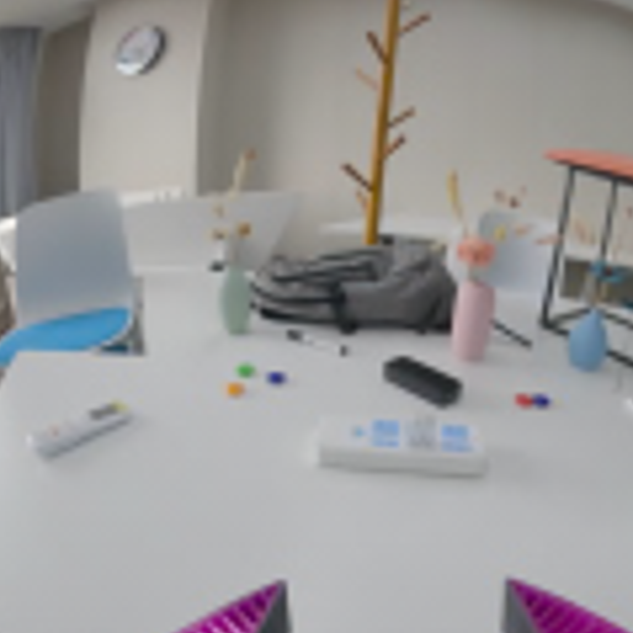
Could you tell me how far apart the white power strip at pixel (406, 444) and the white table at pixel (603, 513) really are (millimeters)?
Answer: 269 millimeters
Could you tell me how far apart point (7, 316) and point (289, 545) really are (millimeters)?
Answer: 3661 millimeters
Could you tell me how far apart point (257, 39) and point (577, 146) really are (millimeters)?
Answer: 2230 millimeters
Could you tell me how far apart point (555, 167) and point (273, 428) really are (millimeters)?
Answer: 2801 millimeters
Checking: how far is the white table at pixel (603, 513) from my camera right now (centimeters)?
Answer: 45.3 centimeters
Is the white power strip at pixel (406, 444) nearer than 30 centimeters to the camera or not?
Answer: No
